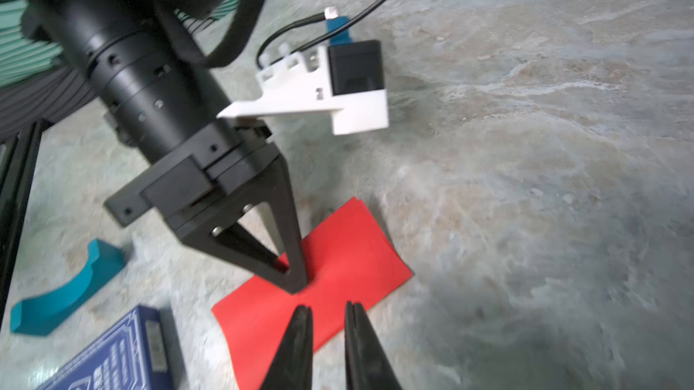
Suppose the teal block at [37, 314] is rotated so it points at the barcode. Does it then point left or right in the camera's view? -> right
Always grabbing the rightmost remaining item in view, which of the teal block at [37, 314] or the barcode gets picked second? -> the teal block
